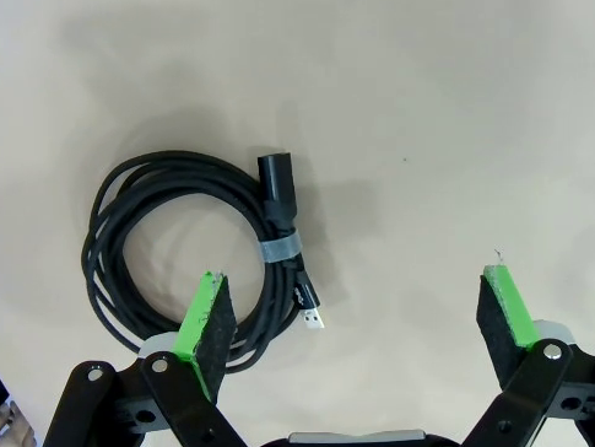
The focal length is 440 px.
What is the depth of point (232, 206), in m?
0.23
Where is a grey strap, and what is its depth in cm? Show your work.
Position in the image: (281, 248)
Edges: (261, 254), (301, 242)
Apparent size = sqrt((301 - 261)^2 + (254 - 242)^2) = 42 px
Physical size: about 2.0 cm
Depth = focal length * physical size / apparent size = 440 * 2.0 / 42 = 21.0 cm
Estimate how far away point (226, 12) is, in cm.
20.3
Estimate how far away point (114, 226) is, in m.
0.21
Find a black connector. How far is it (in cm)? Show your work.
Position in the image: (276, 179)
Edges: (273, 155), (283, 235)
Apparent size = sqrt((283 - 273)^2 + (235 - 155)^2) = 81 px
Physical size: about 3.9 cm
Depth = focal length * physical size / apparent size = 440 * 3.9 / 81 = 21.2 cm
